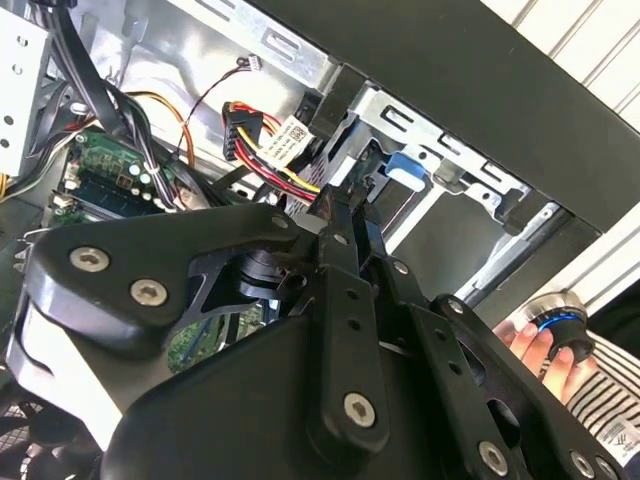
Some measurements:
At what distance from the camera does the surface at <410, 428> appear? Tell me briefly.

Approximately 7.3 cm.

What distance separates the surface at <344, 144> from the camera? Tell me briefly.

Estimated at 18.8 cm.

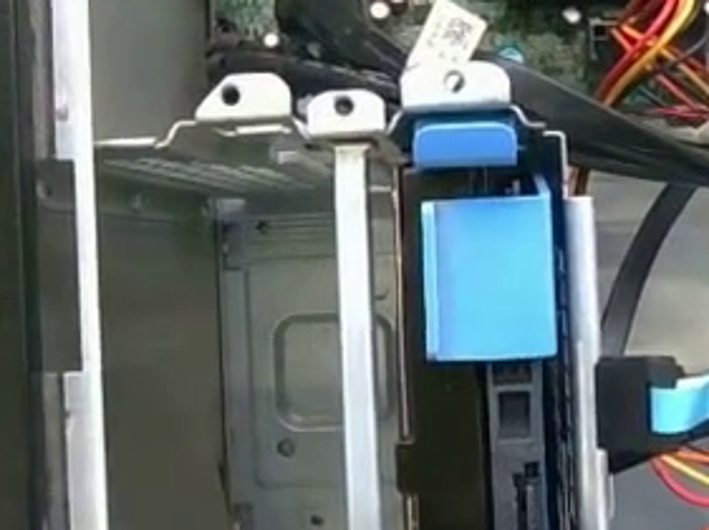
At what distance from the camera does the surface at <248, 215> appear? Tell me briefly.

Approximately 31.9 cm.

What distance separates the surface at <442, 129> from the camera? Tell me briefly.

Estimated at 15.4 cm.

